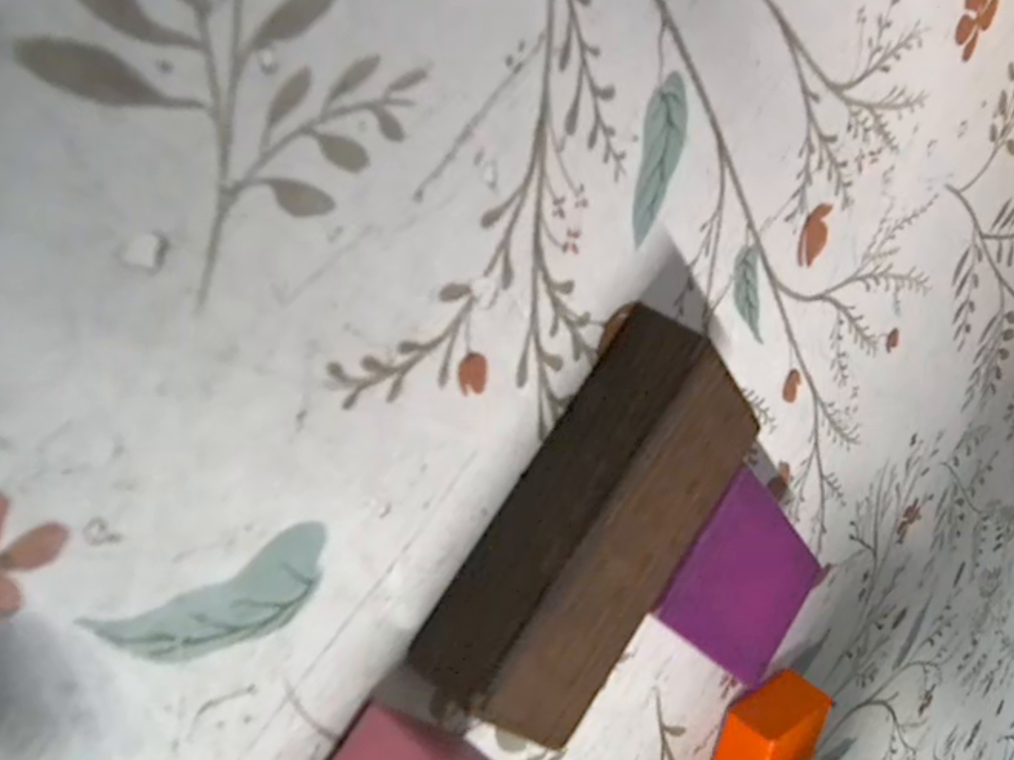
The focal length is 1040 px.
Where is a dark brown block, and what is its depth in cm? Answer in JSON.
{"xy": [570, 565], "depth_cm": 14.4}
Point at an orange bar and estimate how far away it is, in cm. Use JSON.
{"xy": [776, 719], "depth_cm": 25.3}
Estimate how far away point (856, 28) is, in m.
0.177
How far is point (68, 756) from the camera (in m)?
0.109
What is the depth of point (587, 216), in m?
0.141
